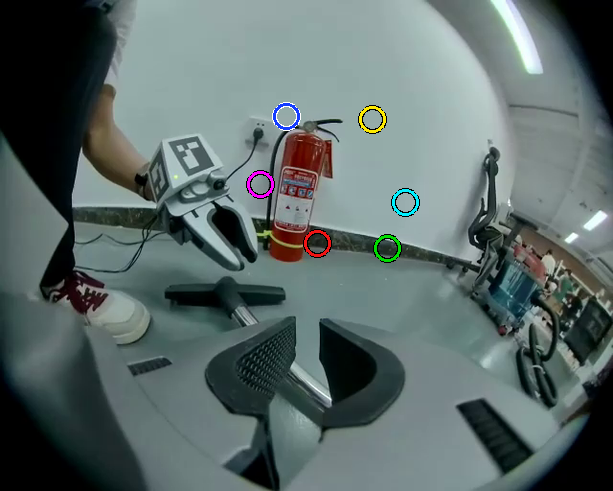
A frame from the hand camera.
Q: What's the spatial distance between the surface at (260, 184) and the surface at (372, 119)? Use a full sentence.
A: As the crow flies, the surface at (260, 184) to the surface at (372, 119) is 21.4 inches.
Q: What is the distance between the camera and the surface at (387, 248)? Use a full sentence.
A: Along the camera's viewing axis, the surface at (387, 248) is 31.3 inches out.
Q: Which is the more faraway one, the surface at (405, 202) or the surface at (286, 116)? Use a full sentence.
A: For the surface at (405, 202) versus the surface at (286, 116), the deeper object is the surface at (405, 202).
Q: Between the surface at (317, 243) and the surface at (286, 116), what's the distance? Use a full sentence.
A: The 3D distance between the surface at (317, 243) and the surface at (286, 116) comes to 20.9 inches.
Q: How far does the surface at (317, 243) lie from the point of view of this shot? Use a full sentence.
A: Seen from the camera, the surface at (317, 243) lies at a depth of 26.5 inches.
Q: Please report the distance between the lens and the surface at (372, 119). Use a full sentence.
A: The camera sees the surface at (372, 119) at a depth of 18.1 inches.
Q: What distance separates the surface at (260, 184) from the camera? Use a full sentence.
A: The distance between the lens and the surface at (260, 184) is 19.8 inches.
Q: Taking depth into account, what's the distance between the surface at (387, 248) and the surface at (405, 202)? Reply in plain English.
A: Straight-line distance, the surface at (387, 248) to the surface at (405, 202): 11.1 inches.
